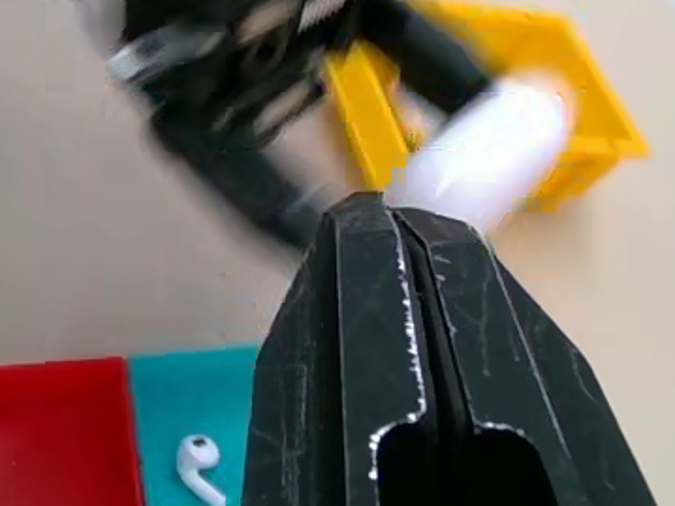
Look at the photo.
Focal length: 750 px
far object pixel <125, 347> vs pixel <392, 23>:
Pixel <125, 347>
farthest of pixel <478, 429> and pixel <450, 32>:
Pixel <450, 32>
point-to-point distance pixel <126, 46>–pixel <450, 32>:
4 inches
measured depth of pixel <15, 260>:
12 inches
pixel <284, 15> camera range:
8 inches
